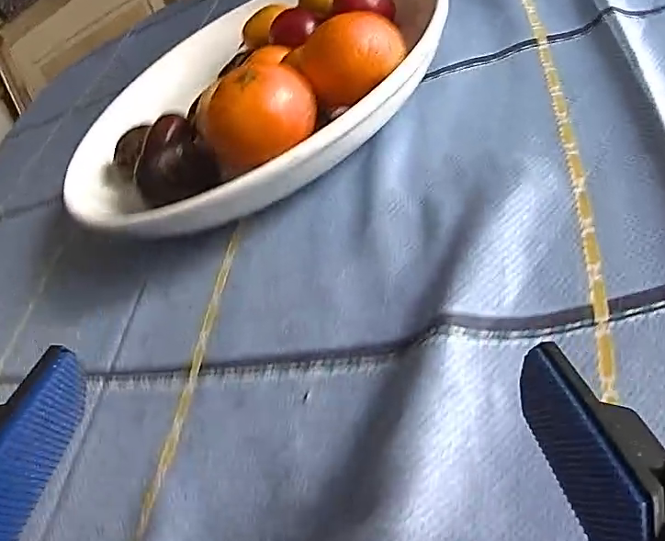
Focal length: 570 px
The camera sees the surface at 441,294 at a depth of 19 cm.
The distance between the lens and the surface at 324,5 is 33 cm.
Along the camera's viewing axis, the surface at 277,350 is 21 cm out.
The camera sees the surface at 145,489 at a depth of 19 cm.
